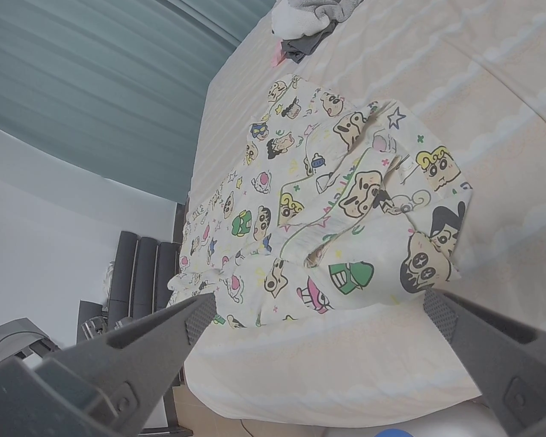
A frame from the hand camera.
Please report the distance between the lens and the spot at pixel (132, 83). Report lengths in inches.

The spot at pixel (132, 83) sits about 50.6 in away.

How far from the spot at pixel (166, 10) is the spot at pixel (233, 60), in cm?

Just about 64.0 cm.

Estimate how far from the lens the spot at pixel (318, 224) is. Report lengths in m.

About 0.222 m.

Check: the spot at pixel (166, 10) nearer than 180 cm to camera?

yes

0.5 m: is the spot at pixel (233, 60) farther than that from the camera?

yes

